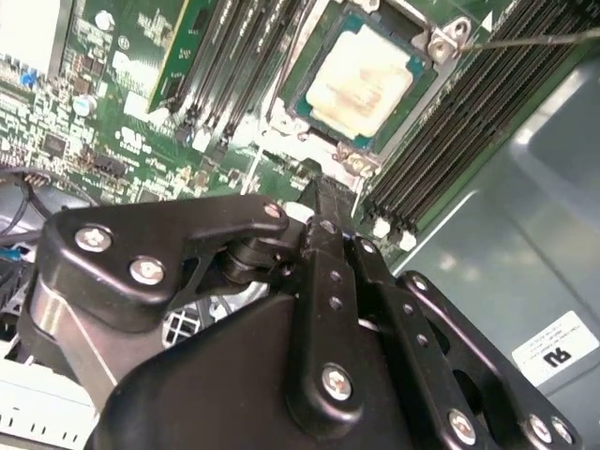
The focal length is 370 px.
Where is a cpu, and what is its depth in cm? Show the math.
Location: (364, 80)
Edge pixels: (330, 127), (388, 41)
Apparent size = √((388 − 330)² + (127 − 41)²) = 104 px
True size ≈ 4.8 cm
Distance from the camera = focal length × true size / apparent size = 370 × 4.8 / 104 = 17.1 cm
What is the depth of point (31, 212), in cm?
23.2
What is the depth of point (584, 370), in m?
0.128
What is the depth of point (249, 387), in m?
0.061
